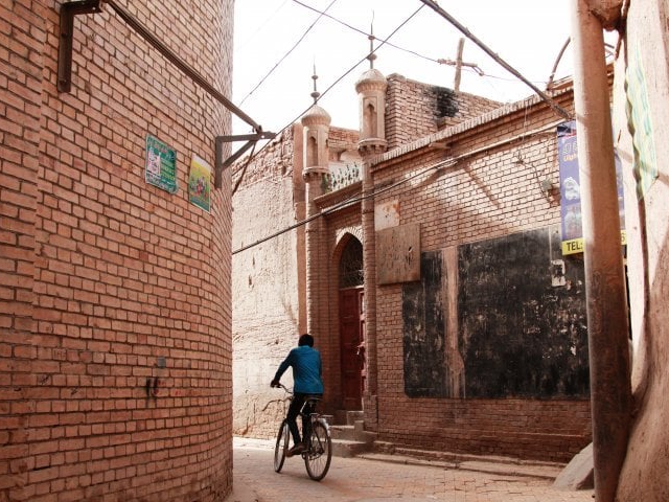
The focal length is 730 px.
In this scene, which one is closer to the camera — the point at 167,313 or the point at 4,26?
the point at 4,26

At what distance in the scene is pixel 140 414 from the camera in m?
5.17

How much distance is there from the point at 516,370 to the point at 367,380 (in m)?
3.33

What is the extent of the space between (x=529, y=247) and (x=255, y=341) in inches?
342

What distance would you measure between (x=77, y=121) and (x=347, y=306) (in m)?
10.5

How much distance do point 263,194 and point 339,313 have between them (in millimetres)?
4149

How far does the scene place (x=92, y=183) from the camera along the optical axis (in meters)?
4.81

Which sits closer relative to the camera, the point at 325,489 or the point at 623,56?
the point at 623,56

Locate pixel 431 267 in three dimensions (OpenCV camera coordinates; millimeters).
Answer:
(1538, 258, 11666)

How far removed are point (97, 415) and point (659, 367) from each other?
148 inches

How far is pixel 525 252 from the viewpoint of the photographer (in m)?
10.2

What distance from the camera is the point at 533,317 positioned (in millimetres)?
9988

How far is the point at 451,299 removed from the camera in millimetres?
11213

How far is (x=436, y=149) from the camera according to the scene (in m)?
11.8

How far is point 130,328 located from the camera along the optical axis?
5.12m

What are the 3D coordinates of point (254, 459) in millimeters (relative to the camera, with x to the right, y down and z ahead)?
(-1237, 3226, 11342)

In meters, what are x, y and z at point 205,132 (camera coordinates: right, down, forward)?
(-1.16, -1.07, 6.61)

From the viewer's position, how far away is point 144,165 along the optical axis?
5.50 metres

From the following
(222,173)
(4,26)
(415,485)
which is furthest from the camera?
(415,485)

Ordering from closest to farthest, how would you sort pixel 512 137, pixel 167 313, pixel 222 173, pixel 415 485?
1. pixel 167 313
2. pixel 222 173
3. pixel 415 485
4. pixel 512 137

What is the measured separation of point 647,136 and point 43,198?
161 inches

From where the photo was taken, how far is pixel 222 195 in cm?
731

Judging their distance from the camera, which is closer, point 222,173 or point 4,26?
point 4,26
